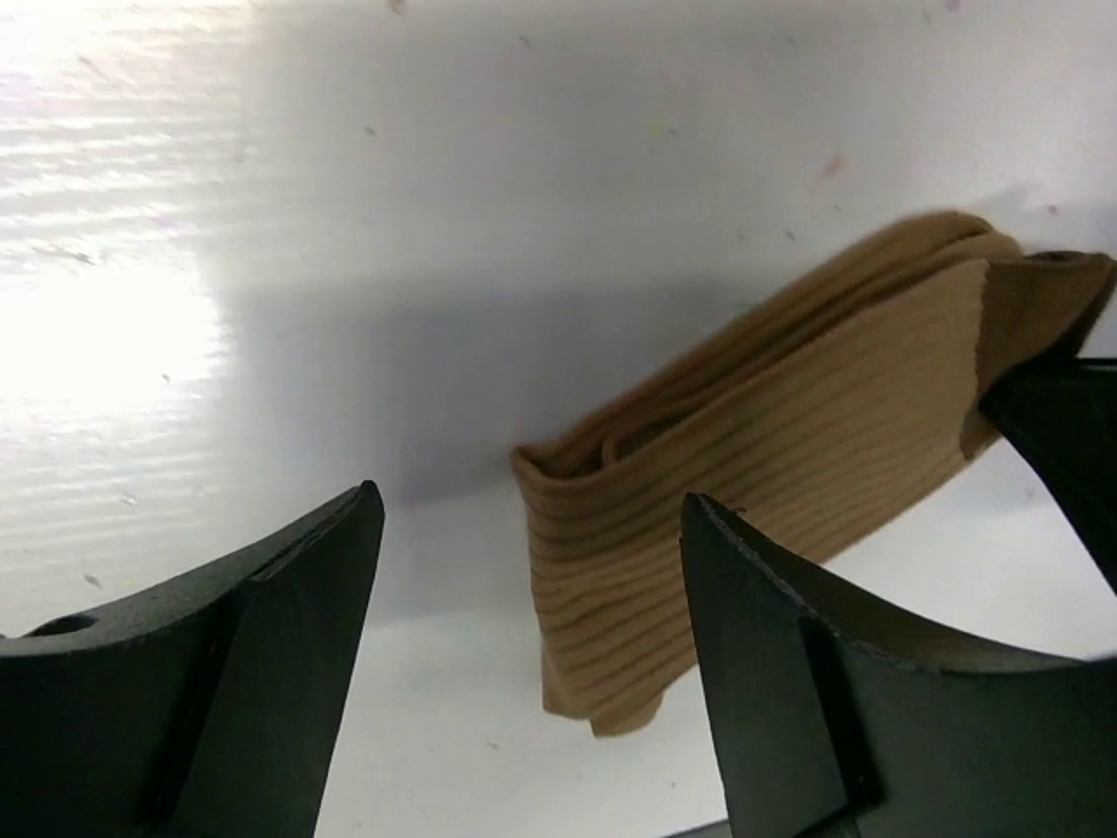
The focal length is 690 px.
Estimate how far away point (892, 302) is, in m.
0.162
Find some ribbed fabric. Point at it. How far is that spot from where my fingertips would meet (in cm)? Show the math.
Where the fingertips would meet: pixel (528, 504), depth ~ 14.9 cm
Ribbed fabric: pixel (824, 411), depth ~ 17.3 cm
Ahead = object depth - fingertip depth = 17.3 - 14.9 = 2.4 cm
Right of the fingertips ~ 7.4 cm
Down from the fingertips ~ -2.1 cm
Straight-line distance = sqrt(ahead**2 + right**2 + down**2) = sqrt(2.4**2 + 7.4**2 + (-2.1)**2) = 8.1 cm
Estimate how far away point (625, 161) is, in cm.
14.9
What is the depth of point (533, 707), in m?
0.216
